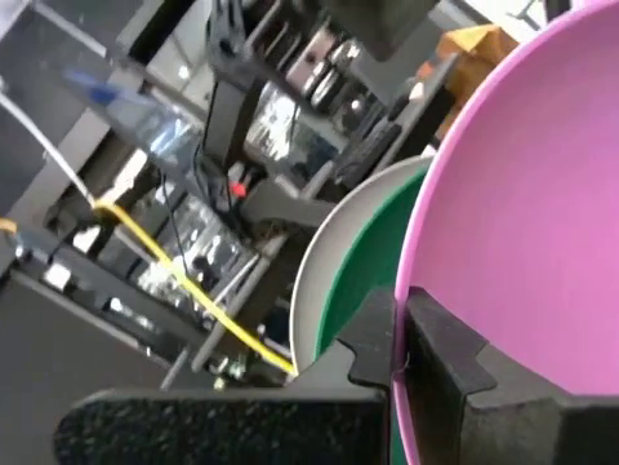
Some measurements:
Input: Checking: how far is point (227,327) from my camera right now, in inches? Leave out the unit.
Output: 28.6
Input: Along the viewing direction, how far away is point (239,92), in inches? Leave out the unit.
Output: 15.3
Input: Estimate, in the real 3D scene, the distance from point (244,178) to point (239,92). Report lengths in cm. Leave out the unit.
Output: 15.4
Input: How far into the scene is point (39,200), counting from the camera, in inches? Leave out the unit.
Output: 103.1
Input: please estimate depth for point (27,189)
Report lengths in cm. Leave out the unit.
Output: 261.7
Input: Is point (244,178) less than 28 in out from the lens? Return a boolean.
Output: true
